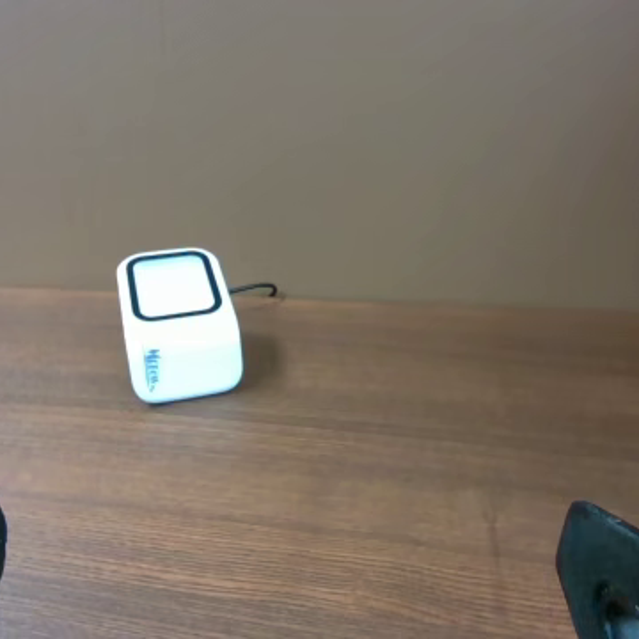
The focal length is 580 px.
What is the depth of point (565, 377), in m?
0.485
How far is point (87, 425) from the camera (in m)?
0.436
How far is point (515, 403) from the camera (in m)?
0.451
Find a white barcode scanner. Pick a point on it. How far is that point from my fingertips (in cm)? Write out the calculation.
Where the fingertips would meet: at (280, 529), depth ≈ 9.5 cm
White barcode scanner: at (178, 313), depth ≈ 46.1 cm
Forward = object depth - fingertip depth = 46.1 - 9.5 = 36.6 cm
Right of the fingertips ≈ -8.2 cm
Down from the fingertips ≈ -3.9 cm
Distance = √(forward² + right² + down²) = √(36.6² + (-8.2)² + (-3.9)²) = 37.7 cm
